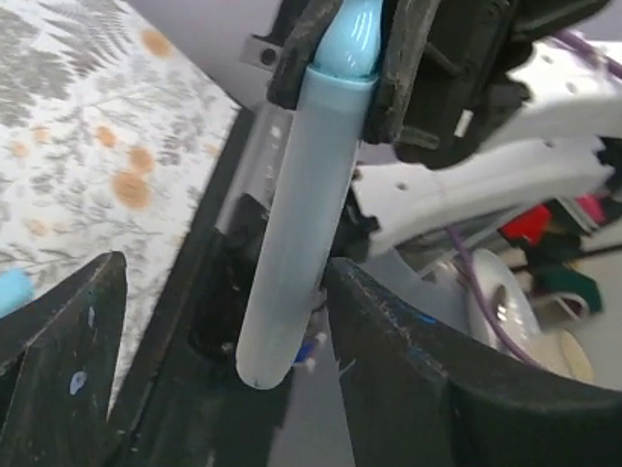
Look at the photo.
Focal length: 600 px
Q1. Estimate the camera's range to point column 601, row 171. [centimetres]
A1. Estimated at 48.4 centimetres.

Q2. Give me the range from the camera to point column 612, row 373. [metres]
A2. Around 2.530 metres.

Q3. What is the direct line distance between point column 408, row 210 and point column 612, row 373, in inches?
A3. About 94.1 inches, straight-line.

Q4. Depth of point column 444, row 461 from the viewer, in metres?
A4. Roughly 0.070 metres from the viewpoint.

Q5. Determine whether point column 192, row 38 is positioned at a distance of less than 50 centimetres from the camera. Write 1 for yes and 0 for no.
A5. 0

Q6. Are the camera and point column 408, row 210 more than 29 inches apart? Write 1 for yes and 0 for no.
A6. 0

